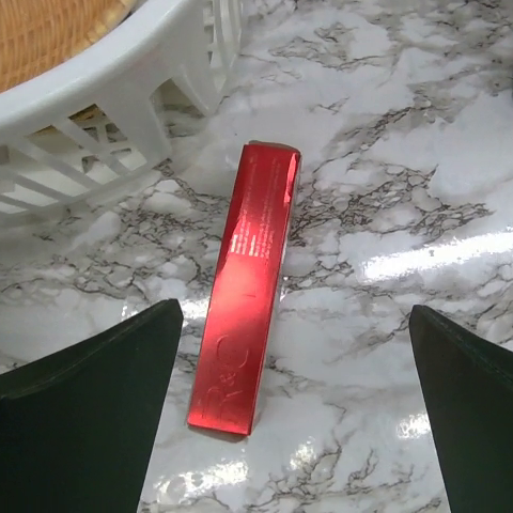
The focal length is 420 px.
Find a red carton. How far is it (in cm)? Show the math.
Position in the image: (253, 245)
Edge pixels: (218, 429), (271, 145)
Size in pixels = √((271 − 218)² + (429 − 145)²) = 289 px
True size ≈ 18.4 cm
Depth = focal length × true size / size in pixels = 420 × 18.4 / 289 = 26.7 cm
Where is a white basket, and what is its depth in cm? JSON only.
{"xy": [115, 68], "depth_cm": 16.5}
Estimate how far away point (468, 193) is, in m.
0.333
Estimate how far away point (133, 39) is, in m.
0.163
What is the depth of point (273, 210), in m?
0.272
